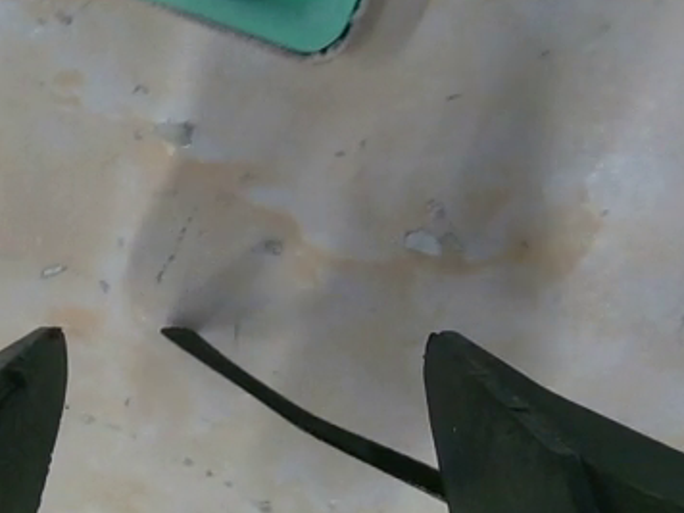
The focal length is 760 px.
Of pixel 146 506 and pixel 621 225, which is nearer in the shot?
pixel 621 225

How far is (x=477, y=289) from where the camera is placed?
0.536ft

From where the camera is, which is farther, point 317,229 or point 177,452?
point 177,452

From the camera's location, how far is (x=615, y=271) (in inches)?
6.28

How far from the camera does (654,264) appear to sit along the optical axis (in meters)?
0.16

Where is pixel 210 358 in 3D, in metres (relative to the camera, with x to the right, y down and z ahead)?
(-0.031, 0.024, 0.175)

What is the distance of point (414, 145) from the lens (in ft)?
0.51

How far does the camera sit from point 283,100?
0.504 feet

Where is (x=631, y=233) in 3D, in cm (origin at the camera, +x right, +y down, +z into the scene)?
(5.7, -0.5, 15.7)

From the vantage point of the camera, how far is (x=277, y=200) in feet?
0.53

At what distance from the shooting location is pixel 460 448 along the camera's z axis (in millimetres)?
125

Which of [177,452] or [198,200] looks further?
[177,452]

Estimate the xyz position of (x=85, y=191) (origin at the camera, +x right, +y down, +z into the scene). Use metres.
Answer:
(-0.058, -0.015, 0.164)

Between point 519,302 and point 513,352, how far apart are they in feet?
0.04

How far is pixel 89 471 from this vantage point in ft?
0.62

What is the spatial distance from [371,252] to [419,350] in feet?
0.08

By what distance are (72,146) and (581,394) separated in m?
0.12

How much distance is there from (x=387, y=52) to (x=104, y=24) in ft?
0.19

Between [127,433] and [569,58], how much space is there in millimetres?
132

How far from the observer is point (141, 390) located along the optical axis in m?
0.18

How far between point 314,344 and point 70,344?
60mm
